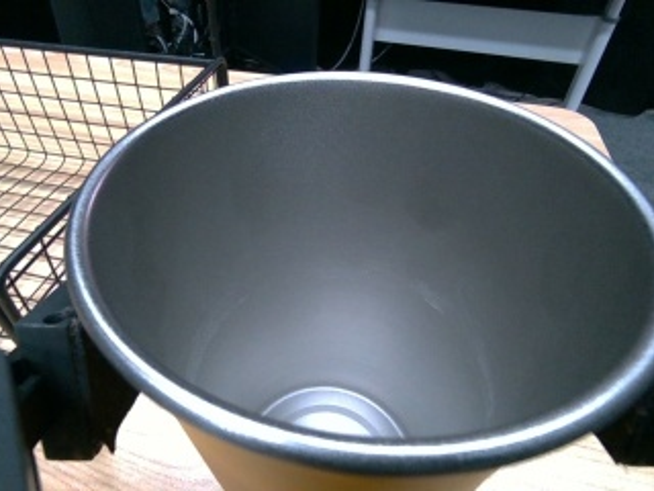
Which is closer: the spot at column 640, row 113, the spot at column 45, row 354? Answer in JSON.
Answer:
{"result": "spot at column 45, row 354"}
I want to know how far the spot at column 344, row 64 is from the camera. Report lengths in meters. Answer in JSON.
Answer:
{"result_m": 1.87}
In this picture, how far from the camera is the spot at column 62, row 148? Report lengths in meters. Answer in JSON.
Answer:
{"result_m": 0.28}
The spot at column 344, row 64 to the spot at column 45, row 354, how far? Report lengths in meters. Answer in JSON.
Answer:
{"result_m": 1.97}
